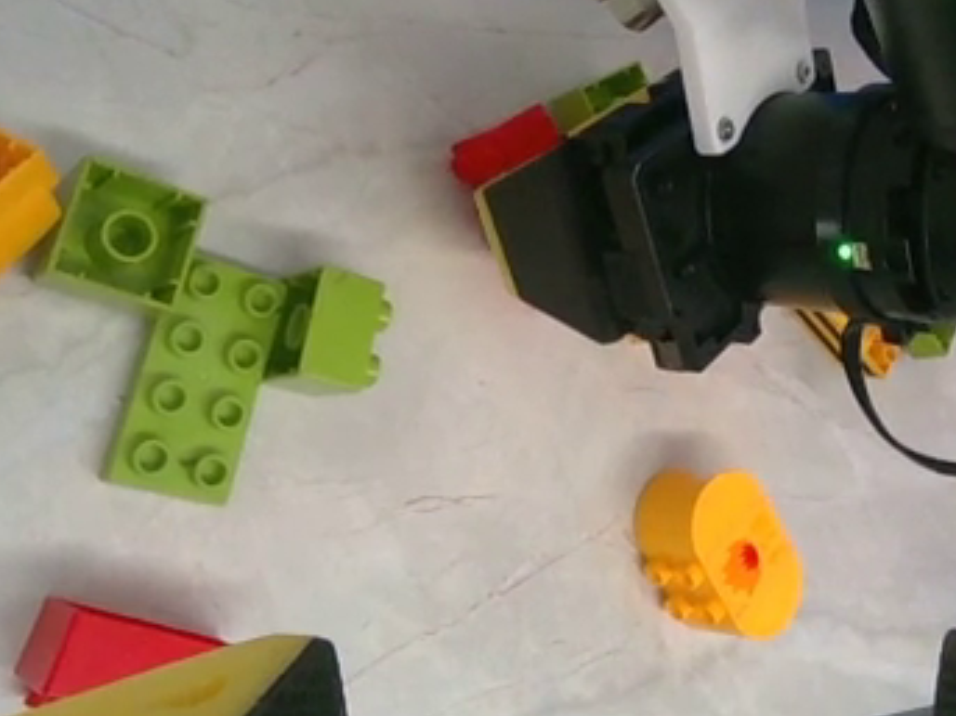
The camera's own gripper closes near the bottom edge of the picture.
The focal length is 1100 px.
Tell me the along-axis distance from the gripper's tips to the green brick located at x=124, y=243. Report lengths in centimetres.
~18.7 centimeters
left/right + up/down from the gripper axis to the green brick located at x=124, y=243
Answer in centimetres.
13.0 centimeters to the left, 4.3 centimeters down
